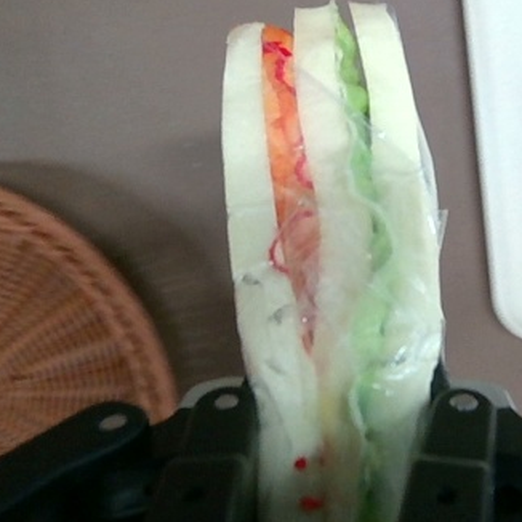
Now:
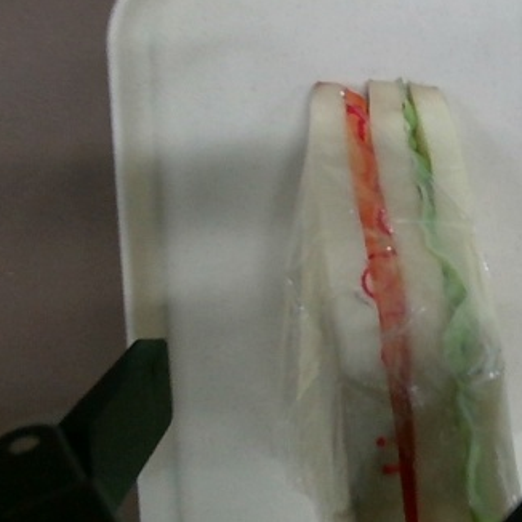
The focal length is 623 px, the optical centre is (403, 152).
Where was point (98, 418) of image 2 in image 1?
on the gripper
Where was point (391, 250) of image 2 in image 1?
moved
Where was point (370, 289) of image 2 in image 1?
moved
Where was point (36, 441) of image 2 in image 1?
on the gripper
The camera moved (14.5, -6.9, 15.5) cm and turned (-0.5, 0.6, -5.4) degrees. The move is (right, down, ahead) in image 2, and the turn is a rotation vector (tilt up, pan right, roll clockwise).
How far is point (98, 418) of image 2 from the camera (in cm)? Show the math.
Match in image 1: it moves with the camera, so can't triangulate
Depth by eye ~ 11.4 cm
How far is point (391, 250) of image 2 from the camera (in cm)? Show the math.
Match in image 1: it moved, so can't triangulate
Depth by eye ~ 18.1 cm
